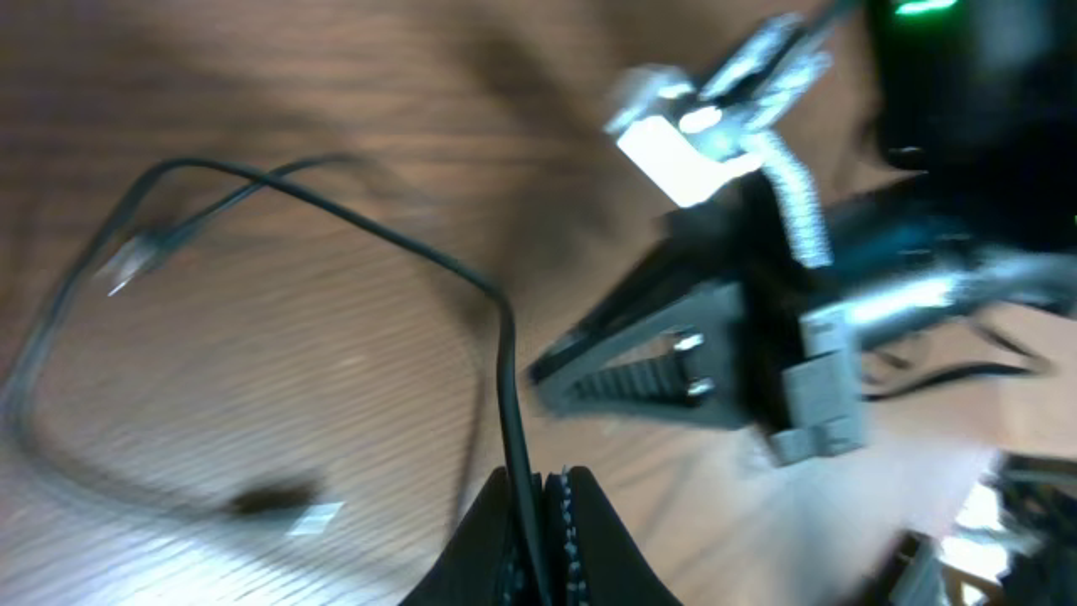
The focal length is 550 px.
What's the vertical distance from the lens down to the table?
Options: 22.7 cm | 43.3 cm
22.7 cm
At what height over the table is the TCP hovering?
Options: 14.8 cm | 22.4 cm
14.8 cm
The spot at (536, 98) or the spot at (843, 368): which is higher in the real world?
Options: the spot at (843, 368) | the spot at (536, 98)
the spot at (843, 368)
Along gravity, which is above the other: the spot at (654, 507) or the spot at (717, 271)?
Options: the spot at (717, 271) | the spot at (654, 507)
the spot at (717, 271)
